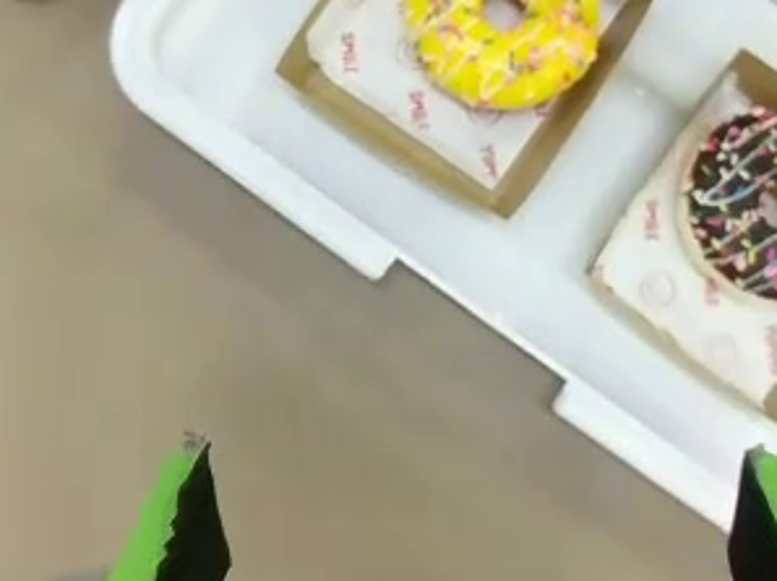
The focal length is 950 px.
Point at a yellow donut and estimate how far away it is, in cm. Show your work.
Location: (501, 69)
Edge pixels: (405, 16), (595, 16)
Size in pixels = 595 - 405 = 190 px
Real size ~ 9.1 cm
Distance from the camera = focal length * real size / size in pixels = 950 * 9.1 / 190 = 45.5 cm
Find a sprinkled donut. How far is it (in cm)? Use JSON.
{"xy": [770, 191], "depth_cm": 44.5}
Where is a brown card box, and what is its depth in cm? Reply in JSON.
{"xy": [301, 69], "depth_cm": 43.6}
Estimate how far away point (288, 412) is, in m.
0.435
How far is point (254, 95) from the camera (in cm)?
44.8
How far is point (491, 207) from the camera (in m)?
0.441
